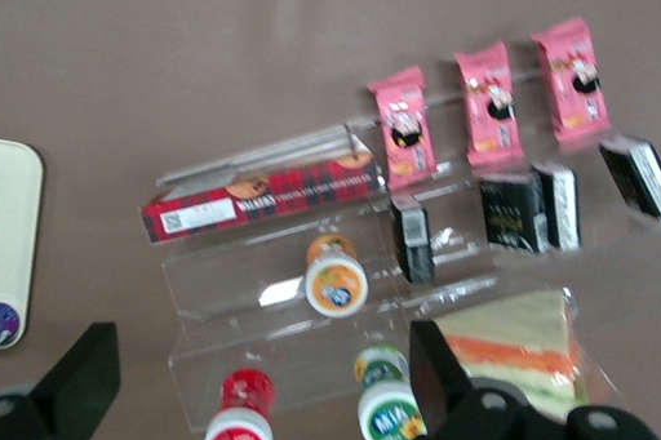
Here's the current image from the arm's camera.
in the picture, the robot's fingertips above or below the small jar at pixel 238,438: above
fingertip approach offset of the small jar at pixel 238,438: 8 inches
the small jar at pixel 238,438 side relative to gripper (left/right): left
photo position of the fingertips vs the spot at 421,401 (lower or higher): higher
